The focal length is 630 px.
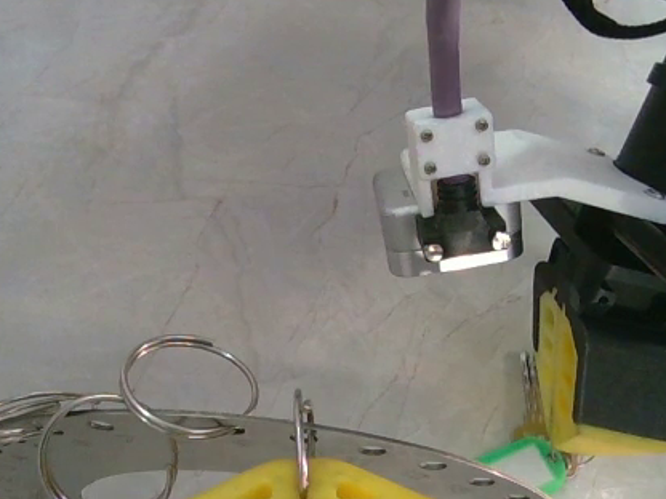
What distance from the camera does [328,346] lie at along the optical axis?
25.7cm

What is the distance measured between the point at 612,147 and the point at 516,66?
0.242 feet

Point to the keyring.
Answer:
(437, 469)

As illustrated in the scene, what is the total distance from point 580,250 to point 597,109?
202 millimetres

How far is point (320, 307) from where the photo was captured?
266mm

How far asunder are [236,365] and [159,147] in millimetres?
118

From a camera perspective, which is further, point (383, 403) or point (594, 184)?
point (383, 403)

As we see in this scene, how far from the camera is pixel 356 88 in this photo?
13.52 inches

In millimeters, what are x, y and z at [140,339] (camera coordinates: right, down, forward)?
(-76, 36, 244)

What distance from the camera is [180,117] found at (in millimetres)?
311

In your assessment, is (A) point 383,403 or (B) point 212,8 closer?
(A) point 383,403

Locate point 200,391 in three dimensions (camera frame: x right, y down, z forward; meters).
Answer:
(-0.051, 0.054, 0.237)

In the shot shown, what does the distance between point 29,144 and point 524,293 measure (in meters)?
0.238

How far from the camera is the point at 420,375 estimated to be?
0.257 meters

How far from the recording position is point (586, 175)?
18.0cm

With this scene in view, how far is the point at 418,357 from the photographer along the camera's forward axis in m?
0.261

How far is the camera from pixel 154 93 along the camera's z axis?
1.039 ft
